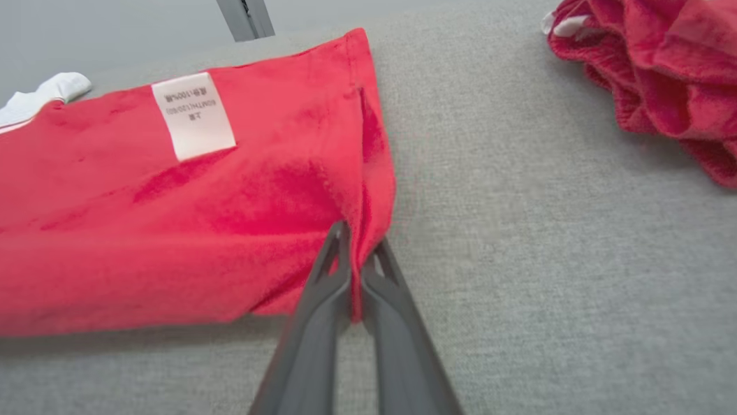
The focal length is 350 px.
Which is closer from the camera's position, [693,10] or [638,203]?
[693,10]

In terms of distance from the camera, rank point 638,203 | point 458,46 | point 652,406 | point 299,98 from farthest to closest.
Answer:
point 458,46, point 299,98, point 638,203, point 652,406

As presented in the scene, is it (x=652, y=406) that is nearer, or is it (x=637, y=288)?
(x=652, y=406)

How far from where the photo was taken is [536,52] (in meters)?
0.24

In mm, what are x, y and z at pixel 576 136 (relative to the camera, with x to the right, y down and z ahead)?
(107, -37, 183)

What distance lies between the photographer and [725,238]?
0.14 m

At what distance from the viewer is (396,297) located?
0.250 feet

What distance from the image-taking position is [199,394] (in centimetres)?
13.2

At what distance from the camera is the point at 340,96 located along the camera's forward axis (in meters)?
0.20

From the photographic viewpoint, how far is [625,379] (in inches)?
4.73

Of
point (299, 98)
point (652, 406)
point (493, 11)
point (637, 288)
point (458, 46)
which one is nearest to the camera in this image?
point (652, 406)

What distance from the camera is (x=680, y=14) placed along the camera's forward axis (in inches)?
5.06

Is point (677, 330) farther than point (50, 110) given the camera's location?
No

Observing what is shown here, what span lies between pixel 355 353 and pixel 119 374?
10.4cm

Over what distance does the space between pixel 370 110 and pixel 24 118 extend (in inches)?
12.06

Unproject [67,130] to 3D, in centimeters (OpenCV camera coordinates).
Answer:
(-23.2, -5.9, 24.2)

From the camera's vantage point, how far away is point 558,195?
163 millimetres

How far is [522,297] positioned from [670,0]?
0.13 m

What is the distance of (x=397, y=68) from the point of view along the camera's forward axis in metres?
0.24

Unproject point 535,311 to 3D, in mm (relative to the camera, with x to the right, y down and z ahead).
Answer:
(63, 40, 135)

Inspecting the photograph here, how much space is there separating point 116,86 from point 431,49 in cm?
29.1

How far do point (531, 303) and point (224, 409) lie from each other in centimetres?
12.5

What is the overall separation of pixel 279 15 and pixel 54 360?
59.3cm
